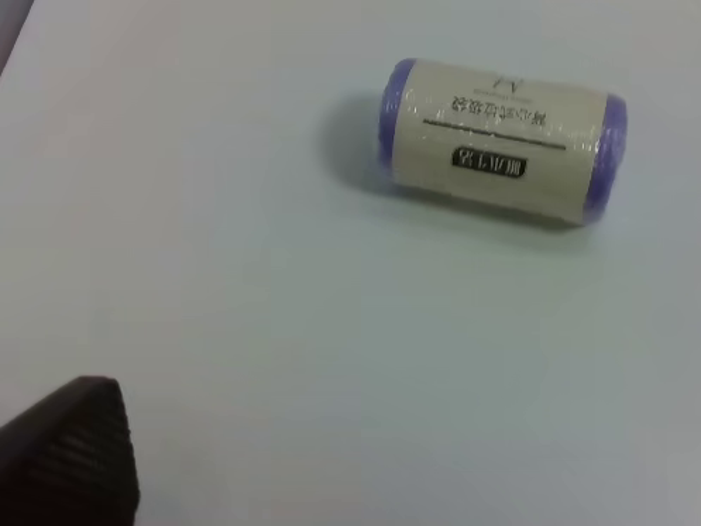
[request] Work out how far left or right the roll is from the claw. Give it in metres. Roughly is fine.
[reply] right 0.02 metres
